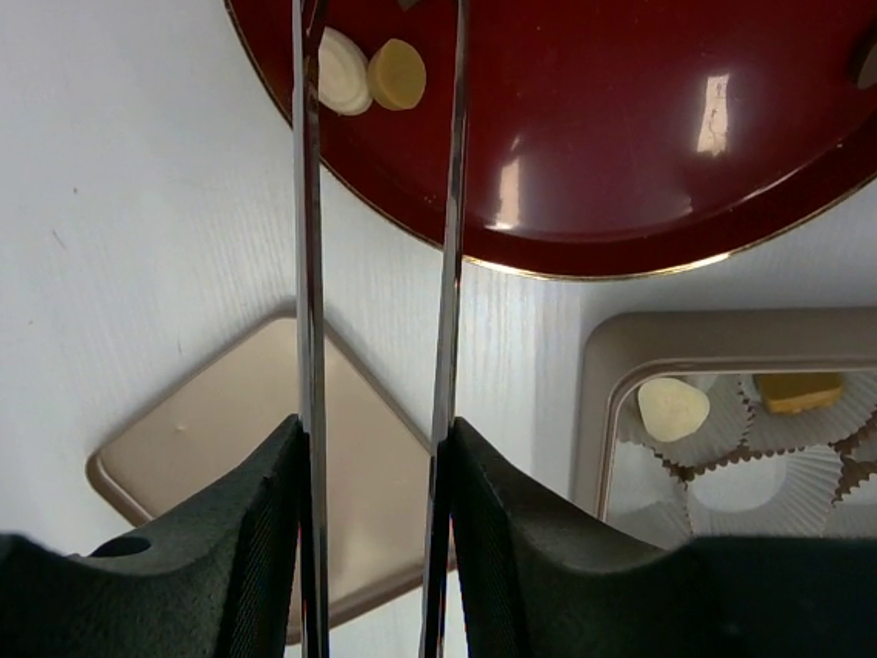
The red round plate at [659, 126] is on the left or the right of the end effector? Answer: Right, no doubt.
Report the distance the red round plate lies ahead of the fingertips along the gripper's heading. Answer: That'd be 5.9 in.
